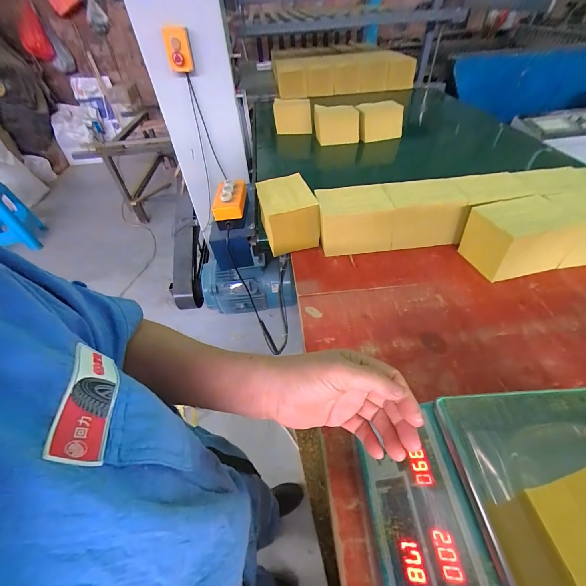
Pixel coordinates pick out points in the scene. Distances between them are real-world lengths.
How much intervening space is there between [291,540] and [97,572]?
1118 mm

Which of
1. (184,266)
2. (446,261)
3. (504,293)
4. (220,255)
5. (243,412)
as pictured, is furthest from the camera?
(184,266)

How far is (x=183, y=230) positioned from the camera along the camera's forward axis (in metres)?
1.432

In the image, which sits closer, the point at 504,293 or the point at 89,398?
the point at 89,398

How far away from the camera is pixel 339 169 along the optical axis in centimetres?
141.8

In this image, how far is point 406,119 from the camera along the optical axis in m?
2.021

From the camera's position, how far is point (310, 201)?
2.163ft

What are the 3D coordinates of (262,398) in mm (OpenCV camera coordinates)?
(-27, 95, 258)

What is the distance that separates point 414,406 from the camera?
252 mm

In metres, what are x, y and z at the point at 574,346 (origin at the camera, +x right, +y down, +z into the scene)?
(0.478, 0.090, 0.489)

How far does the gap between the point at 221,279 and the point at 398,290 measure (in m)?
0.923

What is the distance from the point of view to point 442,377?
1.527ft

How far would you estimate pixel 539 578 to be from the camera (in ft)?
0.851

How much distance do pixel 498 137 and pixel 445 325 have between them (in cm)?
247.4

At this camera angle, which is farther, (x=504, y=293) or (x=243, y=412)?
(x=504, y=293)

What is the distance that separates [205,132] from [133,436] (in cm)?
118.9

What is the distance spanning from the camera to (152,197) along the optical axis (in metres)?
2.115

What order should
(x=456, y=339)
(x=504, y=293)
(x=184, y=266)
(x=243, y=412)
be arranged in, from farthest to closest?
(x=184, y=266), (x=504, y=293), (x=456, y=339), (x=243, y=412)

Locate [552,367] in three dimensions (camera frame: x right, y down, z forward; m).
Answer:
(0.417, 0.120, 0.463)

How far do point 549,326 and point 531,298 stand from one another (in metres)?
0.071

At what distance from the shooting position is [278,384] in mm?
253

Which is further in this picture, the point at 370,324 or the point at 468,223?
the point at 468,223

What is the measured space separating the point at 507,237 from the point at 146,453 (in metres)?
0.644
